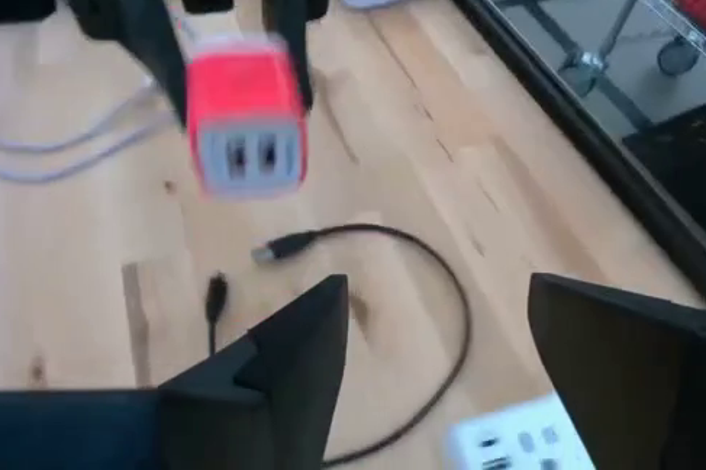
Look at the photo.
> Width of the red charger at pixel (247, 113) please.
Just about 31 mm.
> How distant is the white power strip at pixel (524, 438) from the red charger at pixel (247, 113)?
It comes to 203 mm.
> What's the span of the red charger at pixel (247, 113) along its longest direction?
47 mm.
